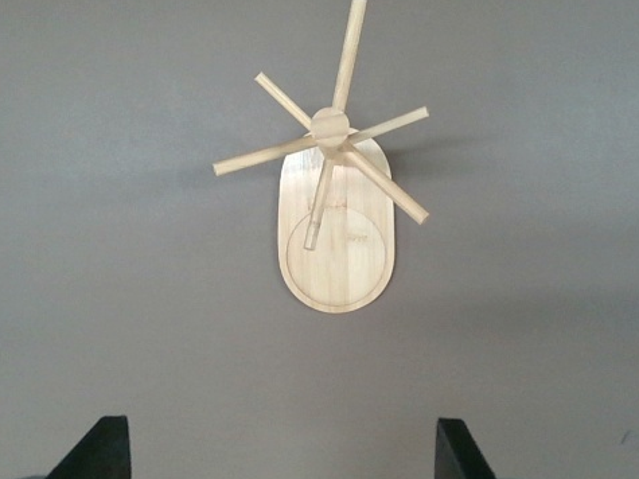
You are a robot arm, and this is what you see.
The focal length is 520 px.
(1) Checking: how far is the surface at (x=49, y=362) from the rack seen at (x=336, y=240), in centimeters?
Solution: 39.6 centimeters.
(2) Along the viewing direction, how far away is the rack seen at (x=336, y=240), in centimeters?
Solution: 61.5 centimeters.
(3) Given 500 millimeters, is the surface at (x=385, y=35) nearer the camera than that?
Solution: No.
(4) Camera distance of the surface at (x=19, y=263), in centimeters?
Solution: 63.7 centimeters.
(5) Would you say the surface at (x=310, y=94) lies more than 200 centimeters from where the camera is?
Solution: No.
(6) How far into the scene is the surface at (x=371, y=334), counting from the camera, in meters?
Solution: 0.633 meters.
